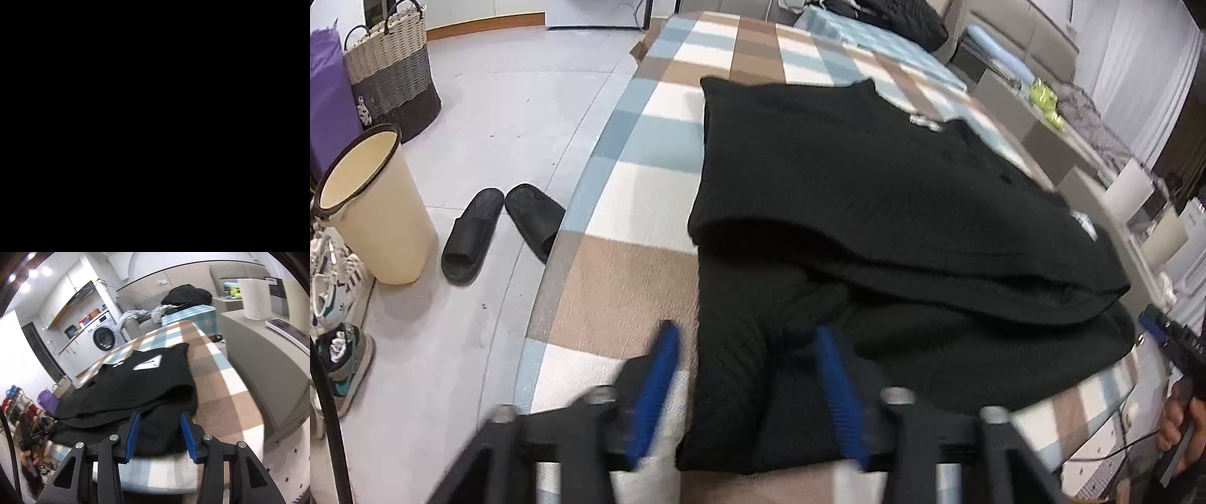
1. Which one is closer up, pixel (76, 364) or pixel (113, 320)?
Pixel (113, 320).
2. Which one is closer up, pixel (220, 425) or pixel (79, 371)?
Pixel (220, 425).
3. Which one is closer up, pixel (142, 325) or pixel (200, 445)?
Pixel (200, 445).
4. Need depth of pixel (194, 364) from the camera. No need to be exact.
27 centimeters.
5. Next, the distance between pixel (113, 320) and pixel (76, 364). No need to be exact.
191 centimeters.
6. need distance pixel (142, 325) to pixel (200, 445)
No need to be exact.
217 centimeters.
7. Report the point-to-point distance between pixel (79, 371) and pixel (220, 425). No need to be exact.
393 centimeters.
